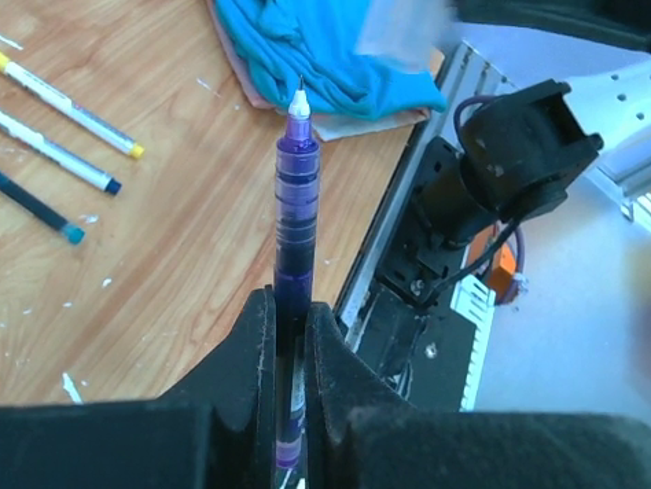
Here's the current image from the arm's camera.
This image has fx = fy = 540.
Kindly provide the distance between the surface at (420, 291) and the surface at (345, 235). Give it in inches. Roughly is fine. It's about 3 in.
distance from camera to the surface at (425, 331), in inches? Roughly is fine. The surface at (425, 331) sits about 17 in away.
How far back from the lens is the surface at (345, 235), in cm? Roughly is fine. Approximately 43 cm.
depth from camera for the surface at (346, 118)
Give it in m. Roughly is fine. Looks like 0.49 m.
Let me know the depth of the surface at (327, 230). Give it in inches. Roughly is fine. Roughly 17 in.
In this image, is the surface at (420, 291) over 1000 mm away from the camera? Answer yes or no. no
